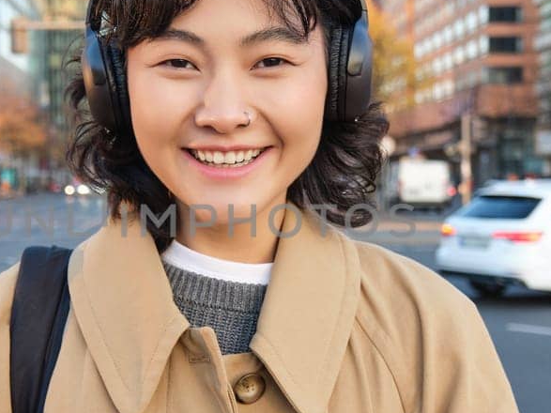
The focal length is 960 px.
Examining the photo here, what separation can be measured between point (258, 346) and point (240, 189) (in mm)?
235

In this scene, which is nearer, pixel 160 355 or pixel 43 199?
pixel 160 355

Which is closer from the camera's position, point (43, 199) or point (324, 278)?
point (324, 278)

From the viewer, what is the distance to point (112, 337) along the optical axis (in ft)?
4.25

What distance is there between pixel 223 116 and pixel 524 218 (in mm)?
10866

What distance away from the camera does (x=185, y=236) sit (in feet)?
4.85

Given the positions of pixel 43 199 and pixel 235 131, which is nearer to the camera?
pixel 235 131

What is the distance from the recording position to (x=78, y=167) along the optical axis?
5.49 ft

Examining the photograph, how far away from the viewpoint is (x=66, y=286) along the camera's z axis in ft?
4.61

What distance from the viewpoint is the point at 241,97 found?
4.32 feet

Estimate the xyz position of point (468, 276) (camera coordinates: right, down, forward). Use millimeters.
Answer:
(2382, 873, 12162)

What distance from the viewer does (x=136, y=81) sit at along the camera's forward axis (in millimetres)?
1368

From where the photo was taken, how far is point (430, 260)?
14895 mm

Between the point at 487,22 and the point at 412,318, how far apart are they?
82638mm

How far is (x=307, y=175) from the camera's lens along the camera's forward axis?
1.58 meters

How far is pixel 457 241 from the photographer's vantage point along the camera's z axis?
12.2m

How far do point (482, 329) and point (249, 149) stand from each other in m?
0.44

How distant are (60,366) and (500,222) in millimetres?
10951

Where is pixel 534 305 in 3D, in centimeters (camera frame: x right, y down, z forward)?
(313, 121, 1199)

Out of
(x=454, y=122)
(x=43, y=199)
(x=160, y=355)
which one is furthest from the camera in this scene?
(x=454, y=122)

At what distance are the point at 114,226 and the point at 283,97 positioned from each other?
0.34 m

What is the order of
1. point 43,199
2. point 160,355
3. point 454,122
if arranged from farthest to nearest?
point 454,122 > point 43,199 > point 160,355

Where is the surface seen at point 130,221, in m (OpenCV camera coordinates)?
(-0.23, 0.02, 1.48)
